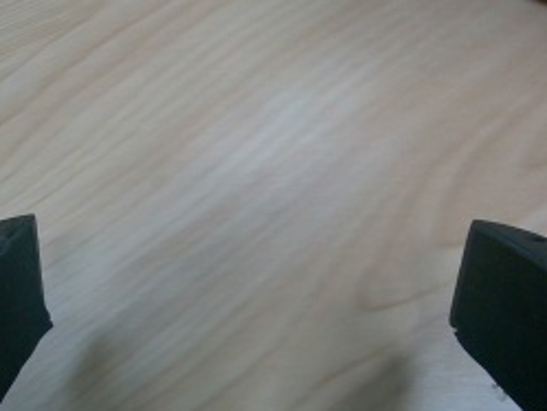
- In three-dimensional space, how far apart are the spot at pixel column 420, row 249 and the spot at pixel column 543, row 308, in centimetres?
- 5.8 cm
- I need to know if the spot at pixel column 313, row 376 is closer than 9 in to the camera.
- yes
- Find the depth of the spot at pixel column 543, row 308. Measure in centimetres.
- 7.1 cm
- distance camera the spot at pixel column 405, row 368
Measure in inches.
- 4.4 in
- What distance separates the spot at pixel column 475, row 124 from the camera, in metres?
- 0.153 m
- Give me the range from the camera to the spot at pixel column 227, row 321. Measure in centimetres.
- 11.4 cm
